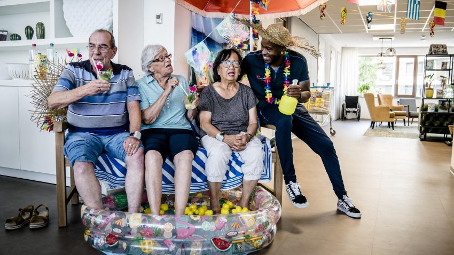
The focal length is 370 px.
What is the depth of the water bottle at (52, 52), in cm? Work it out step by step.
Edge pixels: (52, 43), (52, 63)
True span ≈ 18.2 cm
Span in the image = 63 - 43 = 20 px
Depth = focal length * true span / span in the image = 370 * 18.2 / 20 = 336.7 cm
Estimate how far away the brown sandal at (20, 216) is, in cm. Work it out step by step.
Edge pixels: (5, 229), (33, 205)
True span ≈ 23.5 cm
Span in the image = sqrt((33 - 5)^2 + (229 - 205)^2) = 37 px
Depth = focal length * true span / span in the image = 370 * 23.5 / 37 = 235.0 cm
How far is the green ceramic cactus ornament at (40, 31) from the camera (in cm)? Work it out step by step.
Edge pixels: (40, 21), (40, 39)
True span ≈ 17.4 cm
Span in the image = 39 - 21 = 18 px
Depth = focal length * true span / span in the image = 370 * 17.4 / 18 = 357.7 cm
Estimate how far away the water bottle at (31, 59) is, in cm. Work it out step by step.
Edge pixels: (33, 43), (31, 79)
True span ≈ 34.0 cm
Span in the image = sqrt((33 - 31)^2 + (79 - 43)^2) = 36 px
Depth = focal length * true span / span in the image = 370 * 34.0 / 36 = 349.4 cm
